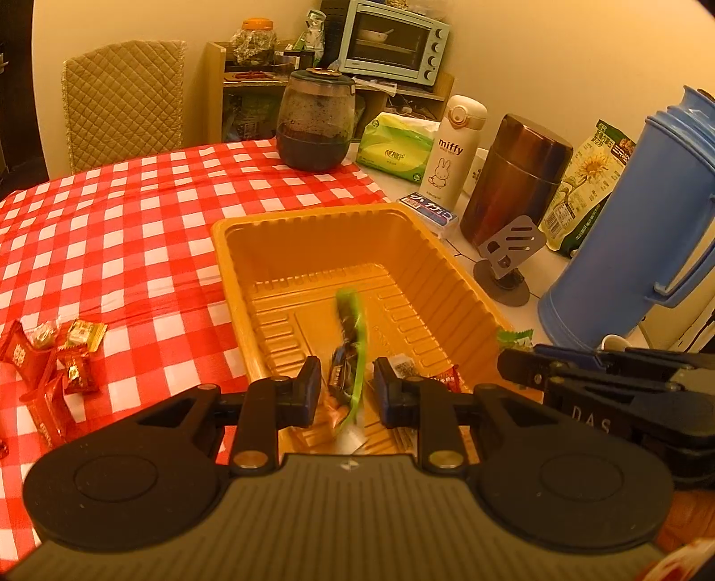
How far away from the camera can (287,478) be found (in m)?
0.054

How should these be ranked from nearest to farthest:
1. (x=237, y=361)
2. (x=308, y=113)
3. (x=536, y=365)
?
(x=536, y=365) < (x=237, y=361) < (x=308, y=113)

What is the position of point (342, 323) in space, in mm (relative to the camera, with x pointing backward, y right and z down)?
(-306, -6, 38)

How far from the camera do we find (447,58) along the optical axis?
3.601 feet

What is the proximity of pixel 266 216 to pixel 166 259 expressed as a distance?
0.130 meters

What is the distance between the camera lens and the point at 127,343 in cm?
24.6

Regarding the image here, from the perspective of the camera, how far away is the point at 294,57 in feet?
2.966

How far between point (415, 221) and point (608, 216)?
0.225 metres

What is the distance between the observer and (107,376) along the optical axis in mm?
219

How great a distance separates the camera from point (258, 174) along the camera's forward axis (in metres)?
0.488

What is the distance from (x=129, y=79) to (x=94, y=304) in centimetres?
92.7

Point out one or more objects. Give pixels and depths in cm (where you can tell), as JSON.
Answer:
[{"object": "tall blue thermos", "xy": [648, 233]}, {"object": "brown flask", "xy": [514, 179], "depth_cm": 38.5}, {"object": "grey phone stand", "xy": [505, 268], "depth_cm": 36.2}, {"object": "dark jar", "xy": [315, 125], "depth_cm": 46.8}, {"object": "white bottle", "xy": [452, 152], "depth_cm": 45.3}, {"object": "green-edged silver packet", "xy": [351, 322]}]

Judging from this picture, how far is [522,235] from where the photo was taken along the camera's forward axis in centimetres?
36.5

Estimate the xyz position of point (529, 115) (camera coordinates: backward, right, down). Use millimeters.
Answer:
(-881, 597, -547)

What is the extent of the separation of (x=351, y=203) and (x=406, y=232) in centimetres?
14.1

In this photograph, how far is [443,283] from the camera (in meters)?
0.314

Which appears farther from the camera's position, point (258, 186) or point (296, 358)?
point (258, 186)

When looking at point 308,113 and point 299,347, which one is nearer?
point 299,347
